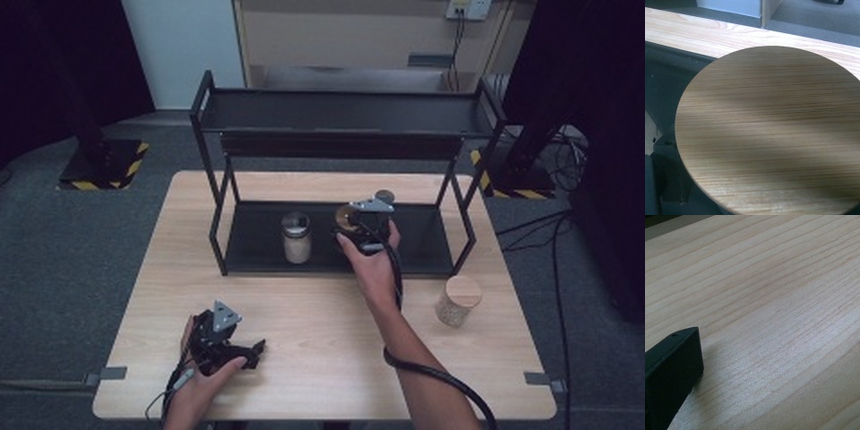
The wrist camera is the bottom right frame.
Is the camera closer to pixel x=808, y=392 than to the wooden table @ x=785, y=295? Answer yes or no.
Yes

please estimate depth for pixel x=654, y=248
~0.126 m

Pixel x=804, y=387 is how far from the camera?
~0.080 m

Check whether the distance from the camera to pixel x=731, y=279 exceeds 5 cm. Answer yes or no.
Yes

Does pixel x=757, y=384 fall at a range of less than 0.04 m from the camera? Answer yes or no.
No

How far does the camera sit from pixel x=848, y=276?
~0.104 m

